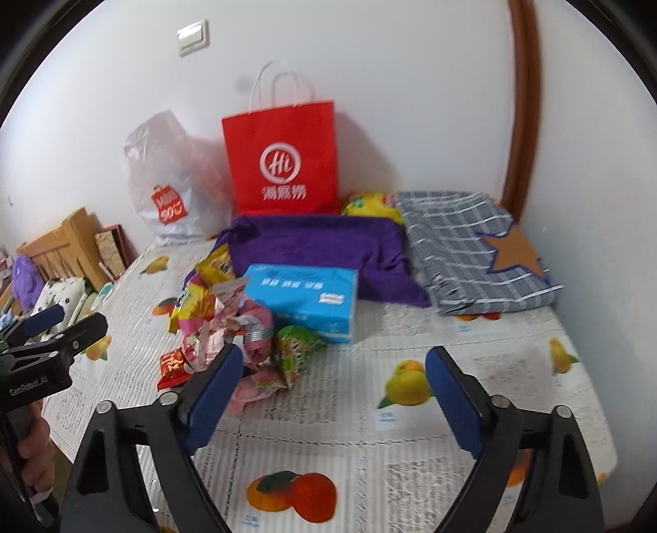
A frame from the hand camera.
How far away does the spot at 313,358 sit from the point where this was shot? ~29.3cm
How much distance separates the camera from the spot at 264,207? ~53.0cm
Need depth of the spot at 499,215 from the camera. ~45.5cm
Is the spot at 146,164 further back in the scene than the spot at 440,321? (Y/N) Y
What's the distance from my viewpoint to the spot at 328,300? ~28.8cm
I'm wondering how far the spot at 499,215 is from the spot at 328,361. ~46.8cm
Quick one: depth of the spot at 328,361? ~29.0cm
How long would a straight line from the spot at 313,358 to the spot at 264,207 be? ~37.1cm
